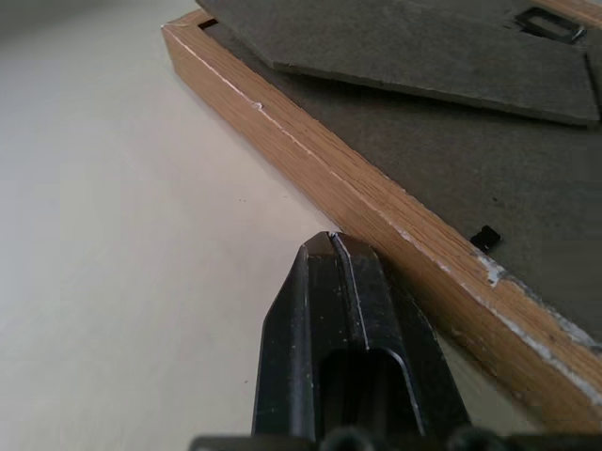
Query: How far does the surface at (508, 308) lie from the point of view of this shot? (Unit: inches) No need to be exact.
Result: 3 inches
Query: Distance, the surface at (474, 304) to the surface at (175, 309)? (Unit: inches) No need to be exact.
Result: 3 inches
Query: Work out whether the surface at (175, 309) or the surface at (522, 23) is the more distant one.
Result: the surface at (522, 23)
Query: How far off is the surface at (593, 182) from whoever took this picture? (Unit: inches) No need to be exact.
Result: 4 inches
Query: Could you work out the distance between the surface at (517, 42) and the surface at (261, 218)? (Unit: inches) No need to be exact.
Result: 4 inches
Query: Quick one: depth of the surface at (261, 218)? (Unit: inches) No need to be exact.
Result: 4 inches
